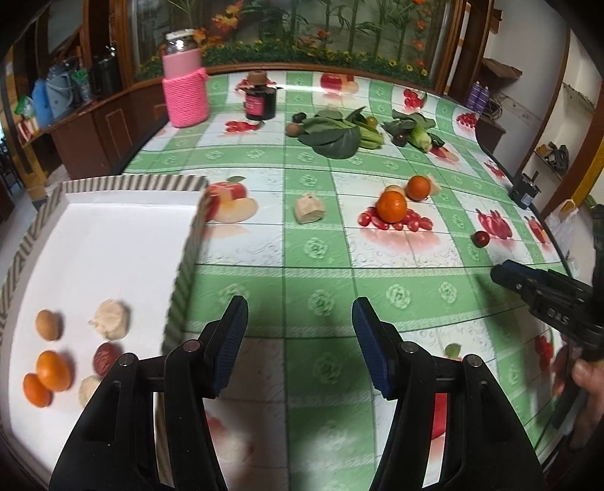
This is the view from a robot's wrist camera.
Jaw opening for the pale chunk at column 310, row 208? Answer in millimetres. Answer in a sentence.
The real-world width of the pale chunk at column 310, row 208 is close to 27 millimetres.
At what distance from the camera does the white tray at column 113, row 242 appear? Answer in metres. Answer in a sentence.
The white tray at column 113, row 242 has a depth from the camera of 0.177 metres.
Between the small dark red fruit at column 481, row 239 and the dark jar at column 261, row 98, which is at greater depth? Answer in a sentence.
From the camera's viewpoint, the farther of the small dark red fruit at column 481, row 239 and the dark jar at column 261, row 98 is the dark jar.
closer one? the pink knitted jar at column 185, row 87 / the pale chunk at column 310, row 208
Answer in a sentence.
The pink knitted jar at column 185, row 87 and the pale chunk at column 310, row 208 differ in depth, and the closer of them is the pale chunk.
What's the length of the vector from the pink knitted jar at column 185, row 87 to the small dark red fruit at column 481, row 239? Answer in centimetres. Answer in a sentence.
The pink knitted jar at column 185, row 87 and the small dark red fruit at column 481, row 239 sit about 48.7 centimetres from each other.
